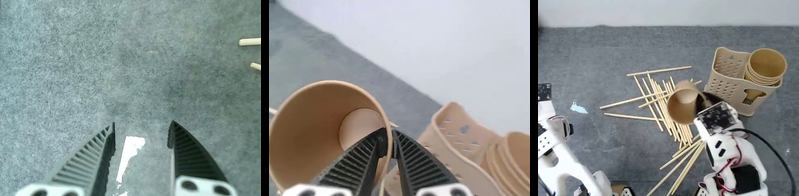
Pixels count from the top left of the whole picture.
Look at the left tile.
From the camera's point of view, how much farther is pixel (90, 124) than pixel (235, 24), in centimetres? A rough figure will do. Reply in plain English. Just about 3 centimeters.
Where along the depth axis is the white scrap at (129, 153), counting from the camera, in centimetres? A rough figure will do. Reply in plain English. 19 centimeters.
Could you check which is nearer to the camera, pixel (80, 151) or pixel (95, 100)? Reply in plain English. That would be pixel (80, 151).
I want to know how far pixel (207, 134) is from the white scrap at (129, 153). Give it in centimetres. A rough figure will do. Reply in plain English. Somewhere around 8 centimeters.
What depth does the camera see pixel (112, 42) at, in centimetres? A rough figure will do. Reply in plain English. Roughly 19 centimeters from the viewpoint.
